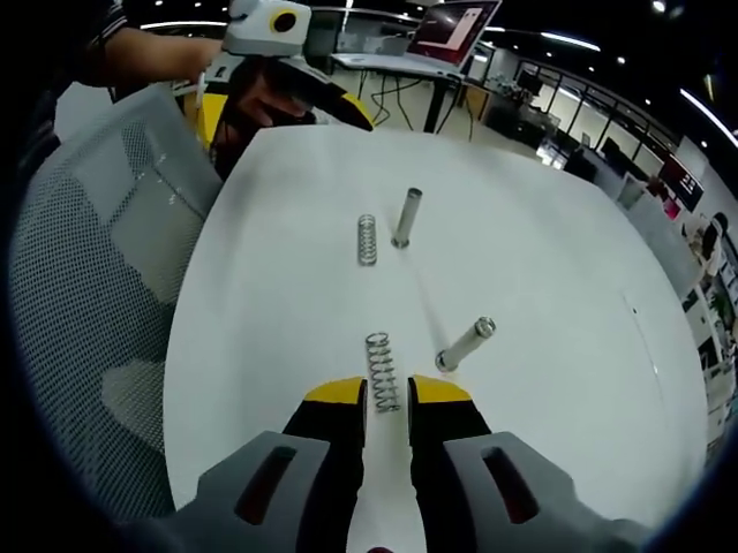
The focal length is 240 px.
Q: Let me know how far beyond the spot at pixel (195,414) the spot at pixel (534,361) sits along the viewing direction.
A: 63 mm
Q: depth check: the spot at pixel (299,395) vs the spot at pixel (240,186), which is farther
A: the spot at pixel (240,186)
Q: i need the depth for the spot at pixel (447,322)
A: 180 mm
